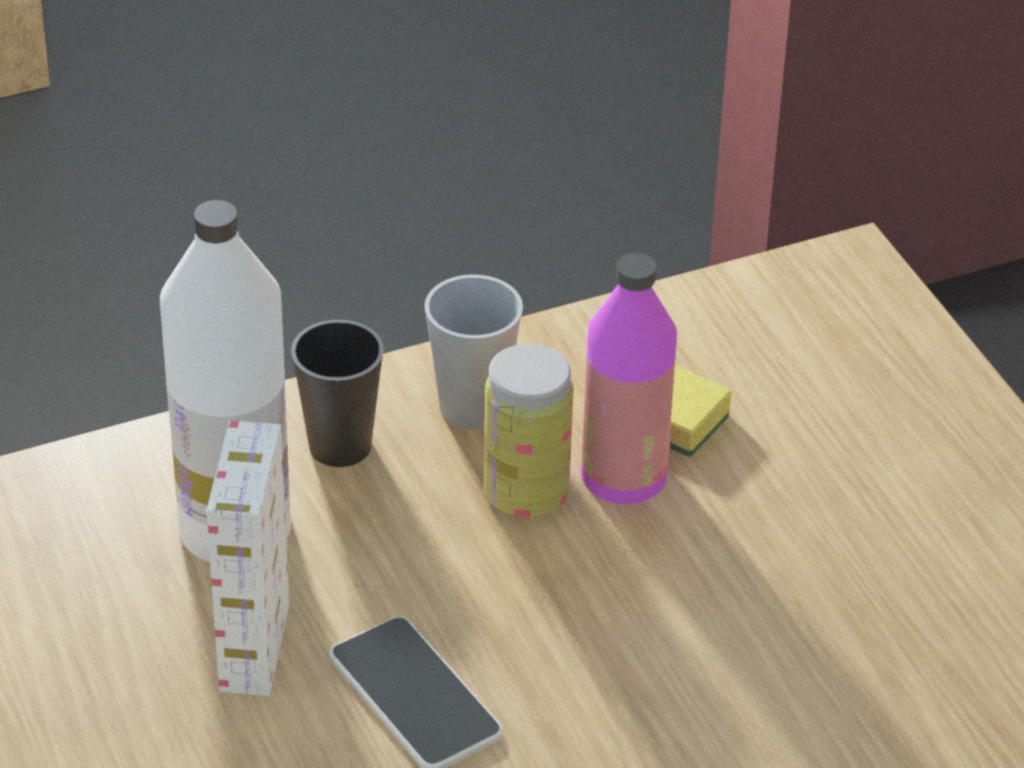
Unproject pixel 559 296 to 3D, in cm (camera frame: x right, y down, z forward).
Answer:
(6.4, -11.8, 396.5)

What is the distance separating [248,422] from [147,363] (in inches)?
69.45

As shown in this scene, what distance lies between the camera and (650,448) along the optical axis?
2288mm

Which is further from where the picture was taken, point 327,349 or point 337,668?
point 327,349

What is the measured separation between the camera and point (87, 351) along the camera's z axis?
3.86m

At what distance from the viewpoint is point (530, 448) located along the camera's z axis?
7.386 feet

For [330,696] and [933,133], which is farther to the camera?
[933,133]

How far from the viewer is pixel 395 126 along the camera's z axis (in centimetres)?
424.4

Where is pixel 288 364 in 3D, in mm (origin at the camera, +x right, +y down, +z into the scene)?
(-293, -26, 3852)

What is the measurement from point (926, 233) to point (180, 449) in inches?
75.46

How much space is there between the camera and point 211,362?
6.971ft

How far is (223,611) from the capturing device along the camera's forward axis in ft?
6.91

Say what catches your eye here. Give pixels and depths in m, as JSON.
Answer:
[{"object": "jar", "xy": [528, 430], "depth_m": 2.239}, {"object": "bottle", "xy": [219, 360], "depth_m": 2.123}]

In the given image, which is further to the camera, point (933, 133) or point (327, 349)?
point (933, 133)

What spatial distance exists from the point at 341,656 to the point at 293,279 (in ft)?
6.04

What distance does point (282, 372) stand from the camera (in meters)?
2.18

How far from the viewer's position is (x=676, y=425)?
2350mm

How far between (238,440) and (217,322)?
0.285 ft
